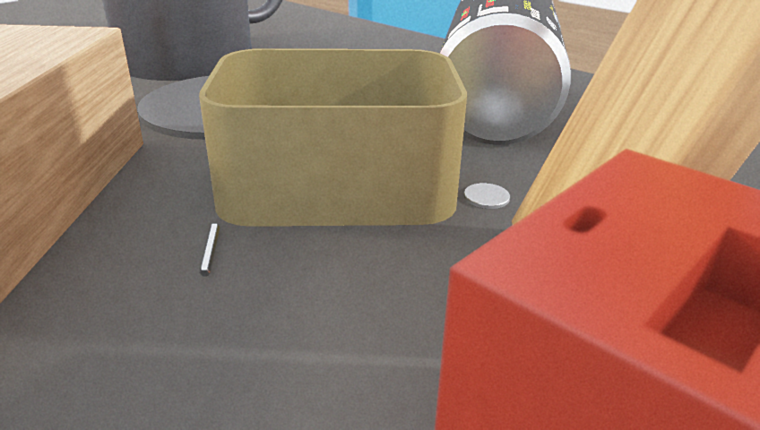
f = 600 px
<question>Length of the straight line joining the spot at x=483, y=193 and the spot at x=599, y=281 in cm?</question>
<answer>About 17 cm</answer>
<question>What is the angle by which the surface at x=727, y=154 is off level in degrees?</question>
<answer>About 90 deg</answer>
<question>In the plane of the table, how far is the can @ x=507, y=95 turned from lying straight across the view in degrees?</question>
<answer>About 79 deg</answer>
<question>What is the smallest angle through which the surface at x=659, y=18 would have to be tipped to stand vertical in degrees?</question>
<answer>About 19 deg</answer>
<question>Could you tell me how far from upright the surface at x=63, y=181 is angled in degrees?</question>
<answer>About 0 deg</answer>
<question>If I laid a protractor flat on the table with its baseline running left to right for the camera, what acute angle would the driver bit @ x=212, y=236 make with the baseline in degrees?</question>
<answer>About 84 deg</answer>
